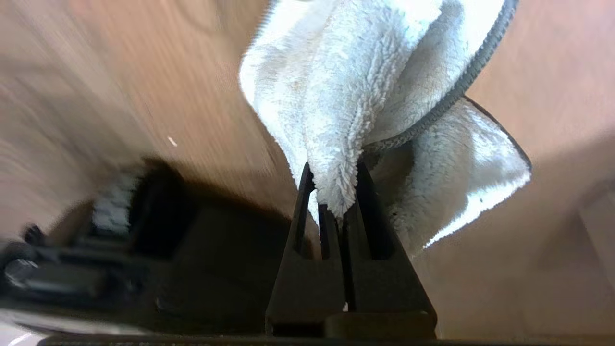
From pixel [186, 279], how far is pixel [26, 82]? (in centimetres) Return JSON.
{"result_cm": 33}
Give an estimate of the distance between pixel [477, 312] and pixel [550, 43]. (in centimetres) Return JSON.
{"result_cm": 68}
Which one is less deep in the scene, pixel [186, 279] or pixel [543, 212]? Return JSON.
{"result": "pixel [186, 279]"}
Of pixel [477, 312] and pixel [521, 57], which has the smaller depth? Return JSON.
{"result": "pixel [521, 57]"}
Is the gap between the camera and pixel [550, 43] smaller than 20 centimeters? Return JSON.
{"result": false}
